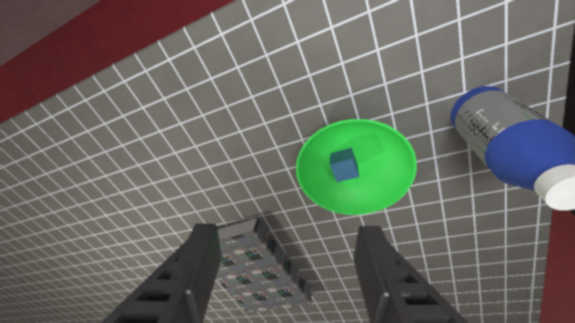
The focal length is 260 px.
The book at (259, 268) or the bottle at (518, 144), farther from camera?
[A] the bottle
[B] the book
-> B
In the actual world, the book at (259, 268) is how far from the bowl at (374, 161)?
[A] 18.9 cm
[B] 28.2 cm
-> B
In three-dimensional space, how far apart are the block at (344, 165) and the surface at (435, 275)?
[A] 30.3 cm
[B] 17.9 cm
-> A
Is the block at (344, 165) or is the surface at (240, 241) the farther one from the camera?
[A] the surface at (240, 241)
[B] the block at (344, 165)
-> A
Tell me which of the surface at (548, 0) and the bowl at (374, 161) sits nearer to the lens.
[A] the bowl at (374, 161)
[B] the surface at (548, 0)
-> B
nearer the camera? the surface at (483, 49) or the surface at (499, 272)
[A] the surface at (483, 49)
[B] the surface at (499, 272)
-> A
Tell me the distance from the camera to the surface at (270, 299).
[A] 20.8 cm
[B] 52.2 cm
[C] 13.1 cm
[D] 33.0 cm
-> B
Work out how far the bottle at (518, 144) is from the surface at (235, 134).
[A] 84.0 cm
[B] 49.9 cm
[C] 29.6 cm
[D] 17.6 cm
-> C
